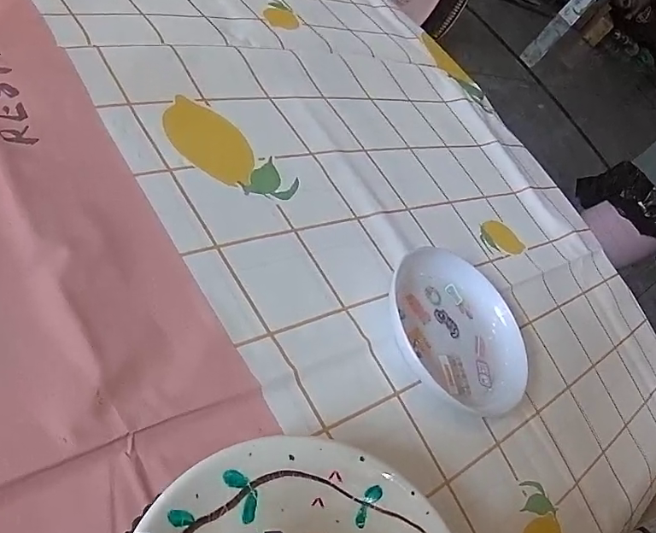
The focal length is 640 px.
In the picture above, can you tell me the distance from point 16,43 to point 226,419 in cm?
23.2

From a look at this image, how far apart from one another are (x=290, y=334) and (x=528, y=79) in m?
2.15

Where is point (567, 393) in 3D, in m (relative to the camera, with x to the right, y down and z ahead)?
(0.156, 0.074, 0.386)

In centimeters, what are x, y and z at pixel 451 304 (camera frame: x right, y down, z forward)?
(6.9, 1.9, 35.2)

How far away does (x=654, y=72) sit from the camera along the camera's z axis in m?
4.19

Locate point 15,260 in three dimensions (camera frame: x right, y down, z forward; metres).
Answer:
(-0.120, -0.006, 0.227)

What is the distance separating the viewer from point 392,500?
0.23 metres

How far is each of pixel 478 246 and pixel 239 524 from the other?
0.905 ft

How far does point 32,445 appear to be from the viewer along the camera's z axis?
0.621ft

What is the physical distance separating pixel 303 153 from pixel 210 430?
0.630 feet

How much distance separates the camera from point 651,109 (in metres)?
3.51

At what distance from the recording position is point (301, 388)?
267 millimetres

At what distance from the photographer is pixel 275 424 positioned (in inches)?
9.81

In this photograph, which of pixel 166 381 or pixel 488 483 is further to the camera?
pixel 488 483

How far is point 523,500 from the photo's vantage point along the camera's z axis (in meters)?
0.31

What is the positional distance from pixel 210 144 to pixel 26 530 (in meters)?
0.22

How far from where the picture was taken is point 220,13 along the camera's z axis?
0.43 meters

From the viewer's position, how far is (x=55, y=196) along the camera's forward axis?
25.6 centimetres

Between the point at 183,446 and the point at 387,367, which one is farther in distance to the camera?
the point at 387,367

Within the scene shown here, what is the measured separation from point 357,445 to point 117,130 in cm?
18.9

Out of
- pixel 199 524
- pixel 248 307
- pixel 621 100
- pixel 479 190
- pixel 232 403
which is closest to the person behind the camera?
pixel 199 524

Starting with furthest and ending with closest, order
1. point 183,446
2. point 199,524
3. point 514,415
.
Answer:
1. point 514,415
2. point 183,446
3. point 199,524

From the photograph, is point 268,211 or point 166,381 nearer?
point 166,381
